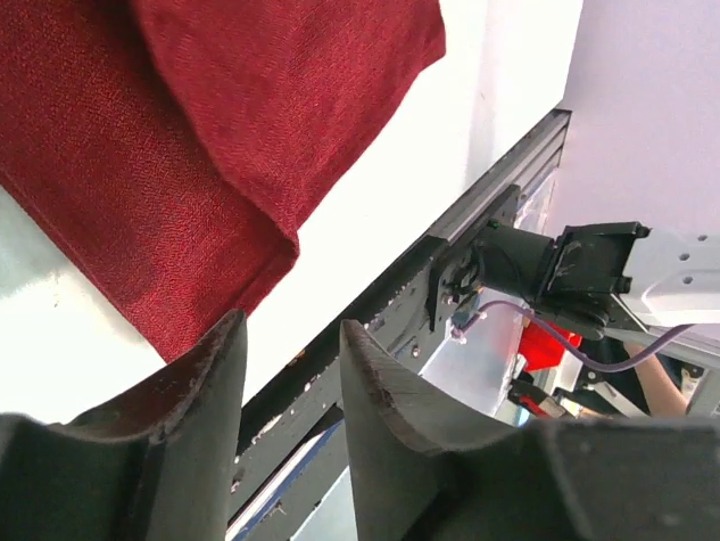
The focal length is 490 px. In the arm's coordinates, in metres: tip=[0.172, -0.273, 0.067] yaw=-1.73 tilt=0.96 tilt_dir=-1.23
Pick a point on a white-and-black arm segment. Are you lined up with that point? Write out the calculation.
White-and-black arm segment: at (701, 270)
Where the gripper would land if lowered straight down: (168, 273)
Offset right in the image ≈ 0.307 m
Offset up in the image ≈ -0.068 m
Image right, in the arm's axes = (cos(yaw), sin(yaw)) = (cos(-1.73), sin(-1.73)) = (-0.159, -0.987)
Image up, in the arm's axes = (-sin(yaw), cos(yaw)) = (0.987, -0.159)
Move = offset right · image right + offset up · image up = 0.307 · (-0.159, -0.987) + (-0.068) · (0.987, -0.159) = (-0.116, -0.292) m
New position = tip + move = (0.172, -0.273) + (-0.116, -0.292) = (0.056, -0.565) m
Distance to move = √((-0.116)² + (-0.292)²) = 0.314 m
Lined up (within 0.02 m)? 0.314 ≥ 0.02, so no
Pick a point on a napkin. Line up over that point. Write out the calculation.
Napkin: at (155, 166)
Where the gripper would land if lowered straight down: (168, 273)
Offset right in the image ≈ 0.002 m
Offset up in the image ≈ 0.040 m
Image right, in the arm's axes = (cos(yaw), sin(yaw)) = (cos(-1.73), sin(-1.73)) = (-0.159, -0.987)
Image up, in the arm's axes = (-sin(yaw), cos(yaw)) = (0.987, -0.159)
Move = offset right · image right + offset up · image up = 0.002 · (-0.159, -0.987) + 0.040 · (0.987, -0.159) = (0.039, -0.008) m
New position = tip + move = (0.172, -0.273) + (0.039, -0.008) = (0.211, -0.281) m
Distance to move = √(0.039² + (-0.008)²) = 0.040 m
Already lined up (within 0.02 m)? 0.040 ≥ 0.02, so no
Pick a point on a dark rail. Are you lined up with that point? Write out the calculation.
Dark rail: at (405, 296)
Where the gripper would land if lowered straight down: (168, 273)
Offset right in the image ≈ 0.217 m
Offset up in the image ≈ -0.110 m
Image right, in the arm's axes = (cos(yaw), sin(yaw)) = (cos(-1.73), sin(-1.73)) = (-0.159, -0.987)
Image up, in the arm's axes = (-sin(yaw), cos(yaw)) = (0.987, -0.159)
Move = offset right · image right + offset up · image up = 0.217 · (-0.159, -0.987) + (-0.110) · (0.987, -0.159) = (-0.143, -0.197) m
New position = tip + move = (0.172, -0.273) + (-0.143, -0.197) = (0.029, -0.470) m
Distance to move = √((-0.143)² + (-0.197)²) = 0.243 m
Lined up (within 0.02 m)? 0.243 ≥ 0.02, so no
